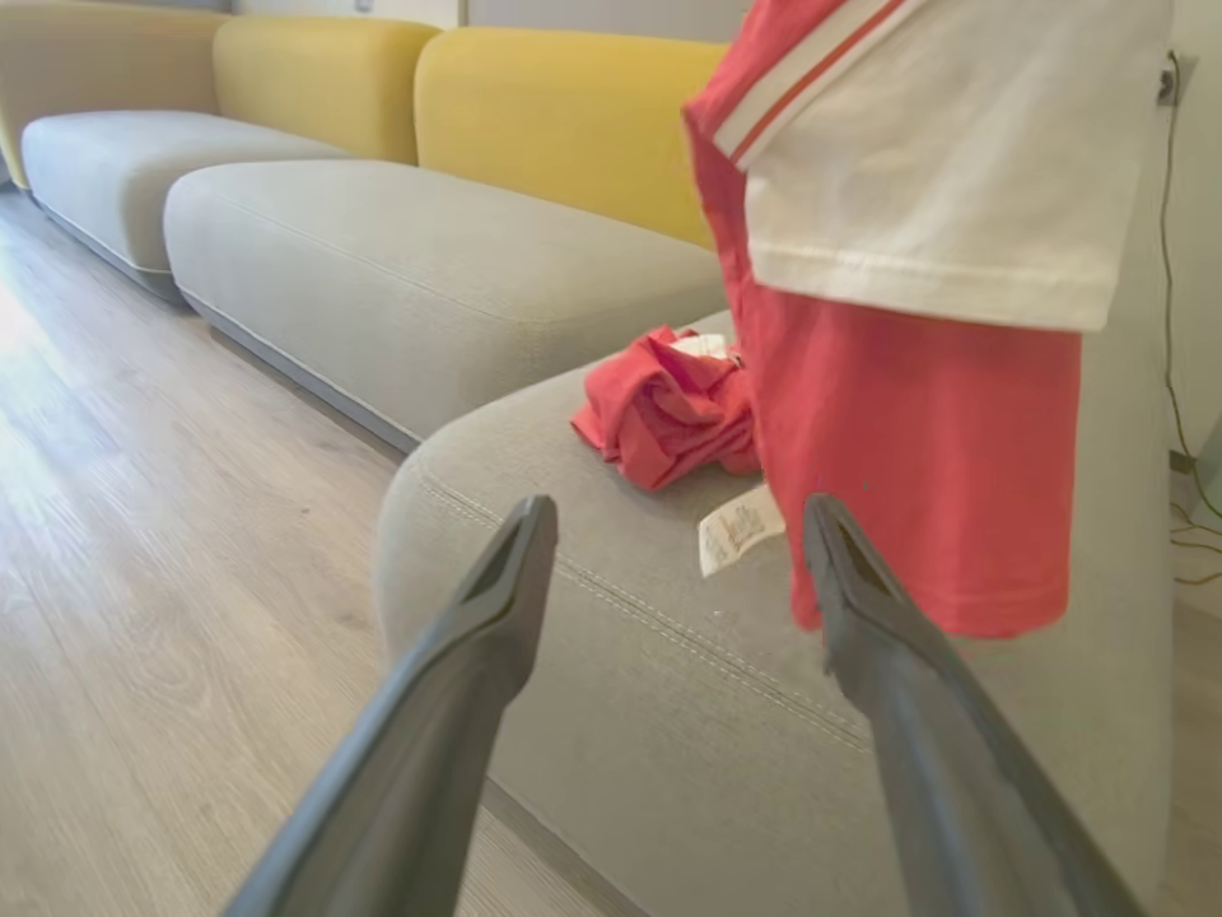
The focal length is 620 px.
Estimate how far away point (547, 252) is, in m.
0.91
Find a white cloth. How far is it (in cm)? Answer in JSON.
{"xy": [940, 129], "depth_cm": 19.0}
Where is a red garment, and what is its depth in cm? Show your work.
Pixel: (663, 422)
Endpoints: (646, 335), (673, 479)
Span in the image = √((673 - 646)² + (479 - 335)²) = 147 px
Real span ≈ 9.3 cm
Depth = focal length × real span / span in the image = 620 × 9.3 / 147 = 39.2 cm
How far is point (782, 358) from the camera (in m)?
0.26
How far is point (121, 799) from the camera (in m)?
0.53
